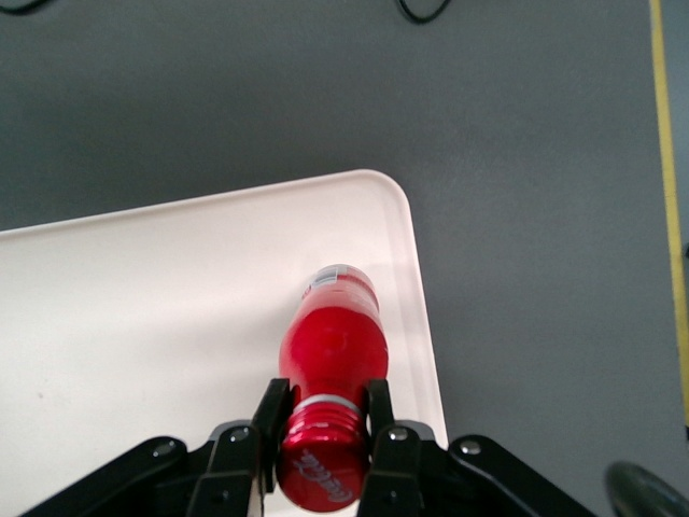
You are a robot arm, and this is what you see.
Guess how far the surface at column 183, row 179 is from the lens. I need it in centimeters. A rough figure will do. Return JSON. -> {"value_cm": 31}
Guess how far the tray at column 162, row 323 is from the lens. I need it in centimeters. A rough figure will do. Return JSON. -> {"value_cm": 31}
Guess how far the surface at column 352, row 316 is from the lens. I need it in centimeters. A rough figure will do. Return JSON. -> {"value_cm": 19}
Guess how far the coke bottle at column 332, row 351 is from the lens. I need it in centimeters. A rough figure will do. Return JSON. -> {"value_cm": 17}
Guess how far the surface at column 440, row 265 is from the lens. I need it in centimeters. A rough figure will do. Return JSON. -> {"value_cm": 32}
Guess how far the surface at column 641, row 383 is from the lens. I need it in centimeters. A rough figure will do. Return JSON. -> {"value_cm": 33}
